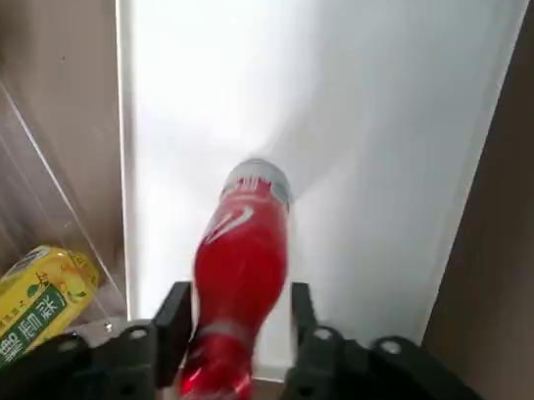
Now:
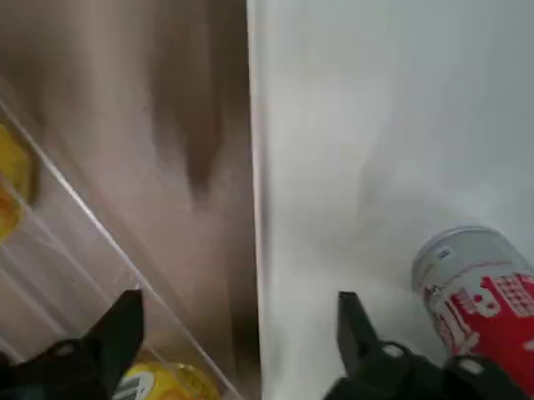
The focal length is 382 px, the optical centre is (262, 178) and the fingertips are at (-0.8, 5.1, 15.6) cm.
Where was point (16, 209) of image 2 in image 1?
out of view
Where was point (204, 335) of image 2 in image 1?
[93, 230]
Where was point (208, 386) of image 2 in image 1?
[90, 267]
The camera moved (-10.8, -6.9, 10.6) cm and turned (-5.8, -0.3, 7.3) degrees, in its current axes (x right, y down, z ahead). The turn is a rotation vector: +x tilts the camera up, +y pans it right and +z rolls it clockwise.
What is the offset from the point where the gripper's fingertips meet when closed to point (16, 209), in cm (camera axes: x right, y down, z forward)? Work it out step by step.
In image 1: out of view, so can't triangulate
Estimated depth ~ 17.9 cm
Right of the camera ~ -11.7 cm
Down from the camera ~ 1.4 cm
Offset = (right, down, depth) - fingertips = (-11.7, 1.4, 17.9) - (-0.8, 5.1, 15.6) = (-10.9, -3.7, 2.3) cm
Would closing now pinch that exact spot? no
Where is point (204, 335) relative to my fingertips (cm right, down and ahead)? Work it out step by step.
In image 1: (93, 230)
Lens distortion: small
With the camera's turn undone = (93, 230) rotated by (5.8, 0.3, -7.3) degrees = (103, 212)
Shift in y = 212 - 335 = -123 px
Pixels from centre = 212 - 178 = 34 px
Depth = (focal length * move down - pixels from centre * move ahead) / shift = (382 * (-6.9) - 34 * 10.6) / (-123) = (-2635.8 - 360.4) / (-123) = -2996.2 / (-123) = 24.4 cm
Right of the camera = (x - centre x) * depth / focal length = (204 - 262) * 24.4 / 382 = -3.7 cm
Down from the camera = (y - centre y) * depth / focal length = (335 - 178) * 24.4 / 382 = 10.0 cm
Offset = (right, down, depth) - fingertips = (-3.7, 10.0, 24.4) - (-0.8, 5.1, 15.6) = (-2.9, 4.9, 8.8) cm
Would closing now pinch that exact spot? no
